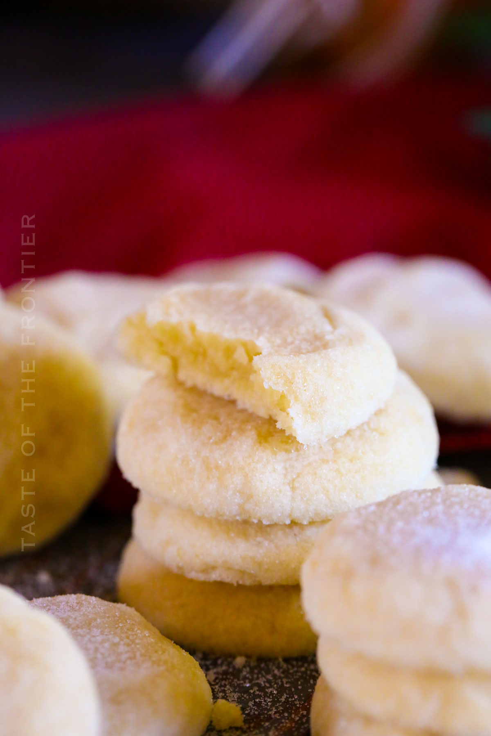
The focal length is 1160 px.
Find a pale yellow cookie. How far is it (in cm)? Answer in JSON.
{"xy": [267, 457], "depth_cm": 21.4}
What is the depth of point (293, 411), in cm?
20.7
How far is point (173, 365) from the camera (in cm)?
23.4
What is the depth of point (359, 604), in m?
0.175
